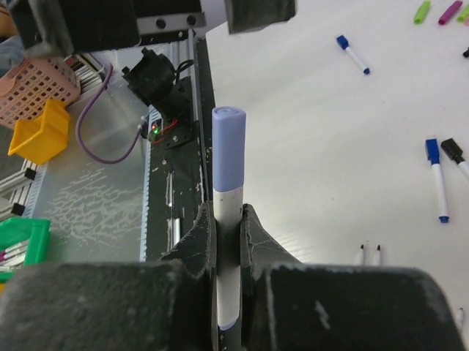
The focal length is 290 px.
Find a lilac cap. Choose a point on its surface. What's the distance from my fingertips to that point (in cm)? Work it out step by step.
Where the fingertips would meet: pixel (230, 208), depth ≈ 14.9 cm
Lilac cap: pixel (229, 128), depth ≈ 9.6 cm
Ahead = object depth - fingertip depth = 9.6 - 14.9 = -5.3 cm
Right of the fingertips ≈ 0.0 cm
Down from the fingertips ≈ -3.3 cm
Straight-line distance = √(ahead² + right² + down²) = √((-5.3)² + 0.0² + (-3.3)²) = 6.2 cm
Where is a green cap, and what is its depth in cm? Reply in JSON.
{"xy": [421, 12], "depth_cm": 45.8}
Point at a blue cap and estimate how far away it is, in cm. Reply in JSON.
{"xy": [430, 142], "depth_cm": 35.1}
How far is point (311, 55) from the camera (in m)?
0.532
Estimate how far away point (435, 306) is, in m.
0.032
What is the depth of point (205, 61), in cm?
68.0
